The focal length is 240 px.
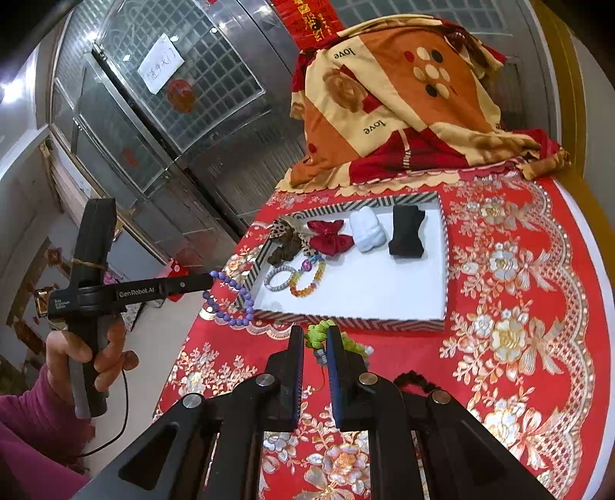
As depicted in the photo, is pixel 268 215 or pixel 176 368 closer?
pixel 176 368

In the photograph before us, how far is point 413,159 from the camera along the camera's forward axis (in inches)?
17.20

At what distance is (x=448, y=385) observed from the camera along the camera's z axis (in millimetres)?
205

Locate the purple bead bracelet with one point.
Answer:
(230,298)

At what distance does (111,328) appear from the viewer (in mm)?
162

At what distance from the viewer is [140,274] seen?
2.335 m

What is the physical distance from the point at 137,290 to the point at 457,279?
14.10 inches

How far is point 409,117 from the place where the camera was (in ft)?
1.364

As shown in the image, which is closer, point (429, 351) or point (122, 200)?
point (429, 351)

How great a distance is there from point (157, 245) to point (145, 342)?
3.875 feet

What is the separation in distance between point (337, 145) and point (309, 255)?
33.5 centimetres

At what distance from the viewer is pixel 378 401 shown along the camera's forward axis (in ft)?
0.217

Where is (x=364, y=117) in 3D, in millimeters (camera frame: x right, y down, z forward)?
(138, -395, 495)

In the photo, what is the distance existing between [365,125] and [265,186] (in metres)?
0.669

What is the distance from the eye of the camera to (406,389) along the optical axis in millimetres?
225

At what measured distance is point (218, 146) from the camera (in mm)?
921

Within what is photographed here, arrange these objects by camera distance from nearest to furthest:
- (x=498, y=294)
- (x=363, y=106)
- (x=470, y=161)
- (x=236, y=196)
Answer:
(x=498, y=294) < (x=470, y=161) < (x=363, y=106) < (x=236, y=196)

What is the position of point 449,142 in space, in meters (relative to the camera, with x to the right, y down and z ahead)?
(0.301, -0.281, 0.390)
